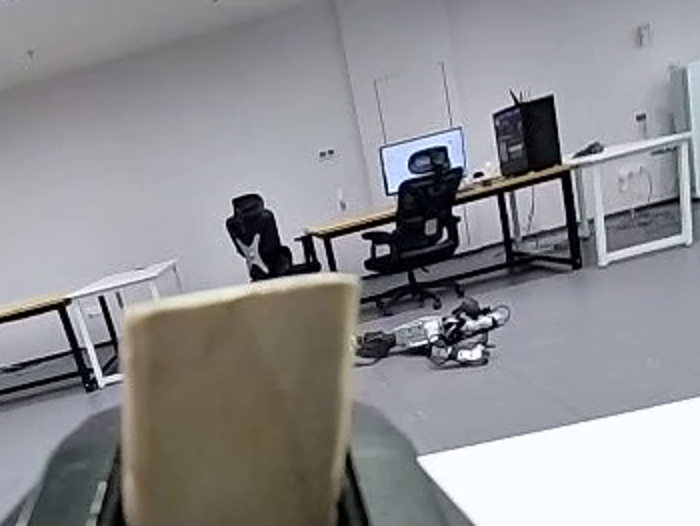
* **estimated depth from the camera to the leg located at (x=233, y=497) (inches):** 2
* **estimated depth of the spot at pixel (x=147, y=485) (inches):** 2
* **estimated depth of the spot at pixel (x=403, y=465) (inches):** 3
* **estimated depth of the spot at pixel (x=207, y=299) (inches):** 2
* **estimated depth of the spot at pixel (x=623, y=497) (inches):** 14
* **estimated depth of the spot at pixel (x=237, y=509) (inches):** 2
